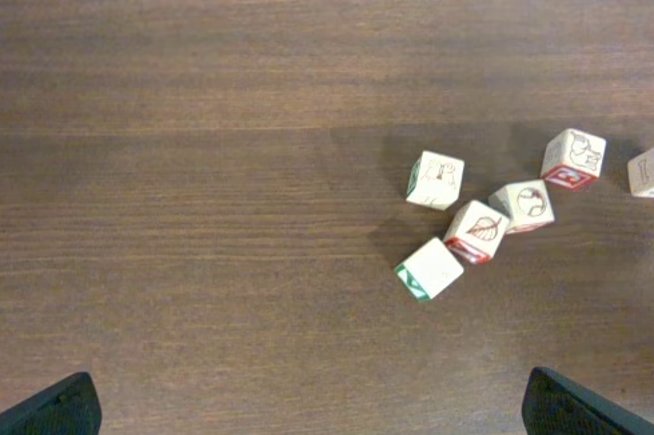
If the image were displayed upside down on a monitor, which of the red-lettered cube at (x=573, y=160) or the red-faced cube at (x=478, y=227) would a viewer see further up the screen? The red-faced cube.
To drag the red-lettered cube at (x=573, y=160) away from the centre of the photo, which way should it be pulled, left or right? Right.
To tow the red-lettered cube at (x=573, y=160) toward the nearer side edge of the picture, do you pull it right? Yes.
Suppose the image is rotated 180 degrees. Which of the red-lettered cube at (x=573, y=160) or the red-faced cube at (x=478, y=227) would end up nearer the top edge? The red-faced cube.
